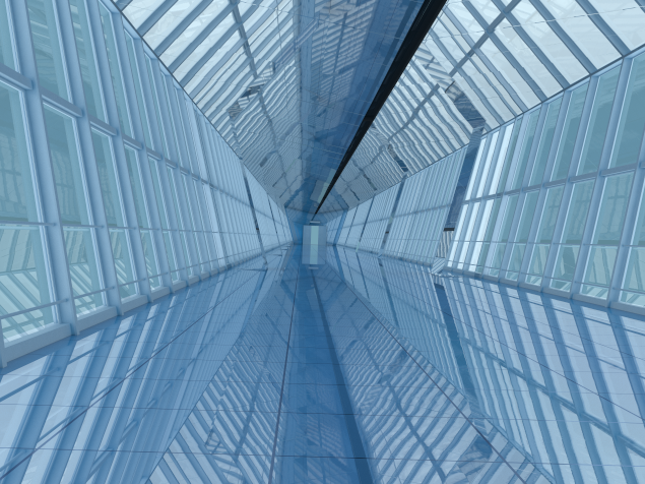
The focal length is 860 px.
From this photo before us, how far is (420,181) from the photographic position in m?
44.1

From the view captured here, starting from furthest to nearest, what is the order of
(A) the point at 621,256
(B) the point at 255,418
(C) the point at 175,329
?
1. (A) the point at 621,256
2. (C) the point at 175,329
3. (B) the point at 255,418

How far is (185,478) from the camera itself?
3.78 m

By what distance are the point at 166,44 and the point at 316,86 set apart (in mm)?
3131

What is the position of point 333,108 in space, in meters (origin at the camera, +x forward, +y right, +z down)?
(19.66, 0.25, -2.93)

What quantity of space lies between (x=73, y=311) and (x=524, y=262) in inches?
549

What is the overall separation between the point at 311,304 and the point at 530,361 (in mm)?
5656

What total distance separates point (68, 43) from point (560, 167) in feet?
90.3

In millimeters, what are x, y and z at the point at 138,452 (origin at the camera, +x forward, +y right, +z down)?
(4159, -783, 848)

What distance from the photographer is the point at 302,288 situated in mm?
16869

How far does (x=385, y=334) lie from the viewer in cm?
936

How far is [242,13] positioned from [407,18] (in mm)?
2961

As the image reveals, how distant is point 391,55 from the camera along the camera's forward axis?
508 inches

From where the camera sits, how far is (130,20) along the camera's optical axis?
14.9 metres

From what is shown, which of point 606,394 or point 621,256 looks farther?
point 621,256

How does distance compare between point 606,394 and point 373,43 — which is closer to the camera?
point 606,394

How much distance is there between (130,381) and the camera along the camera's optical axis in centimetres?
597

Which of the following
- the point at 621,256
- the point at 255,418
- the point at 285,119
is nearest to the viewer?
the point at 255,418

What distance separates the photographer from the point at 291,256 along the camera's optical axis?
4191 centimetres

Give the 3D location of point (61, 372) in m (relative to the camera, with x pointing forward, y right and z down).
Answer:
(6.24, -1.71, 0.80)

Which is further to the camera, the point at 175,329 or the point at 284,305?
the point at 284,305

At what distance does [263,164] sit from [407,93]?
27.0 metres

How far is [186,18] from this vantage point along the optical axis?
13660 millimetres
